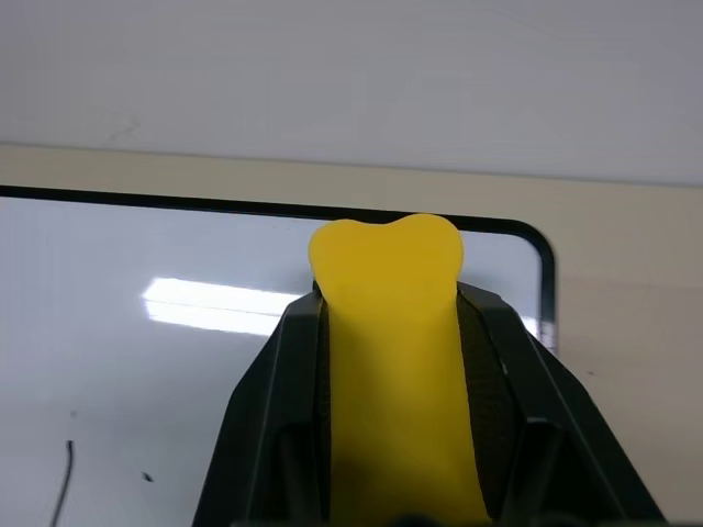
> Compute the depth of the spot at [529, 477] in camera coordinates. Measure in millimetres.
approximately 63 millimetres
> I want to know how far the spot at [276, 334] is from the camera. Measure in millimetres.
approximately 78 millimetres
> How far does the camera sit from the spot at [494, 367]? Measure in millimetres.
approximately 71 millimetres
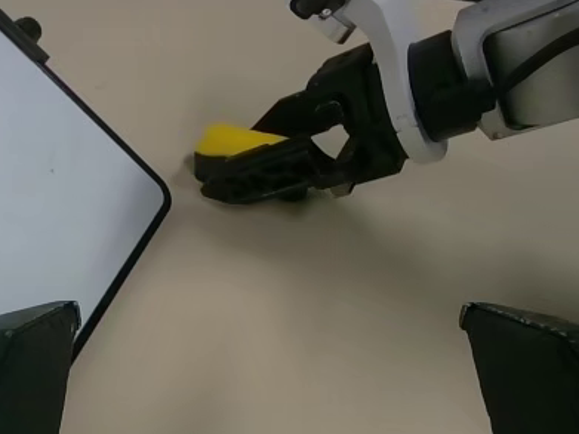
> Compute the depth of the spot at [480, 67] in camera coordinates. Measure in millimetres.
approximately 269 millimetres
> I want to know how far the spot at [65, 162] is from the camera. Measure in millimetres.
approximately 266 millimetres
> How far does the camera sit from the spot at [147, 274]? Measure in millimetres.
approximately 289 millimetres
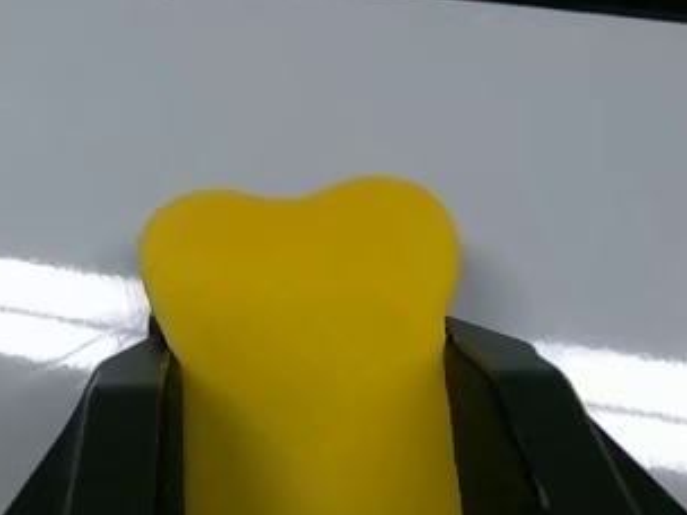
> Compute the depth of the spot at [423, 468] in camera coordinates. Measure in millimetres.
approximately 89 millimetres
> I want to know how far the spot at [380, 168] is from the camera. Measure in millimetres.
approximately 118 millimetres
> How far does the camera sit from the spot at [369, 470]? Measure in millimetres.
approximately 89 millimetres
